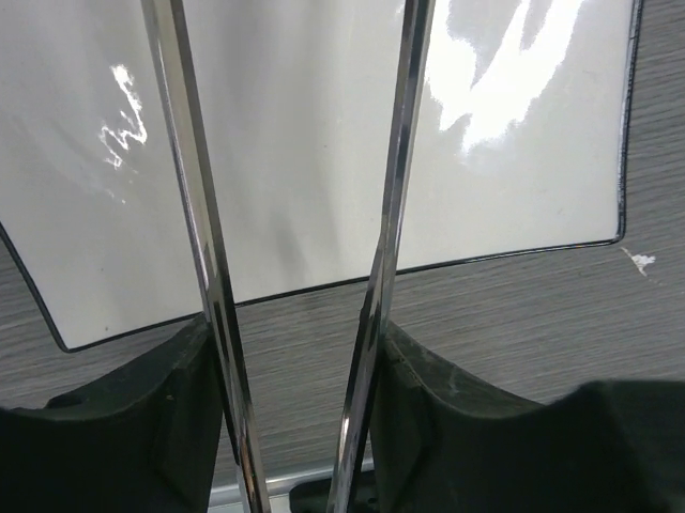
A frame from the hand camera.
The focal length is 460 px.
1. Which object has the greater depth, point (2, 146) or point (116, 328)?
That would be point (116, 328).
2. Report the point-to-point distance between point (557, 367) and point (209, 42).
They're about 8.9 in apart.
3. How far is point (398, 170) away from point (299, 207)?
Best guess: 1.5 in.
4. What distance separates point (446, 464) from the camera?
Approximately 2.4 in.
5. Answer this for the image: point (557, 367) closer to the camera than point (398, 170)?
no
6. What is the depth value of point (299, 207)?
6.5 in.
